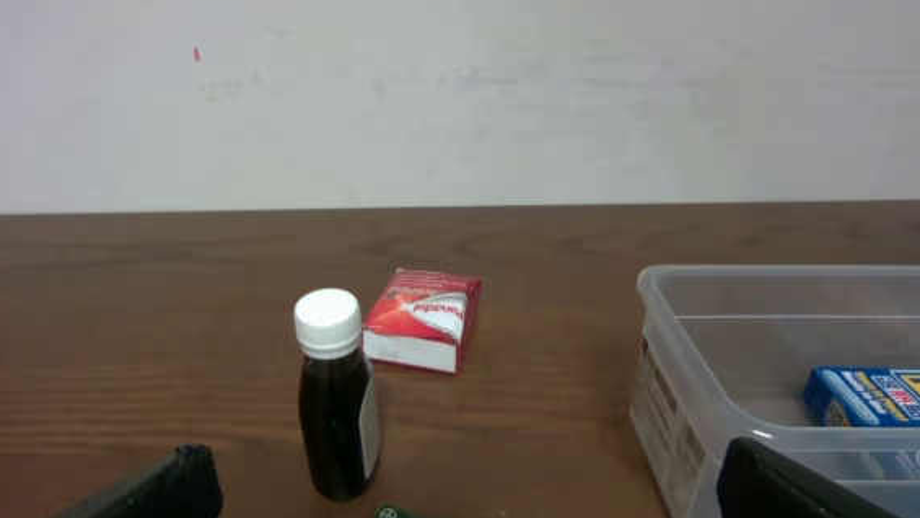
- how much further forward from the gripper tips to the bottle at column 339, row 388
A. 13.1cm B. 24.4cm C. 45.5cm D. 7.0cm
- A.
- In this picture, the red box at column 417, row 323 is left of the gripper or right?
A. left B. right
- A.
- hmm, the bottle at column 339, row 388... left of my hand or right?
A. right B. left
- B.
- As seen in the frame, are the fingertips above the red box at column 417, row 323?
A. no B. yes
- A.
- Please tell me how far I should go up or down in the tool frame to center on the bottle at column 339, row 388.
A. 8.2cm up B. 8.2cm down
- B.
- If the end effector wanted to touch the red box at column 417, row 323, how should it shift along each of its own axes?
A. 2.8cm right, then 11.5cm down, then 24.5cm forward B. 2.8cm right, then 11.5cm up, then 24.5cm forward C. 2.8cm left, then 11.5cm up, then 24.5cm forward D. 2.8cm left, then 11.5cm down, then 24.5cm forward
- D.
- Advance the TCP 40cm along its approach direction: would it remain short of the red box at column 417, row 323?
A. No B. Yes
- A.
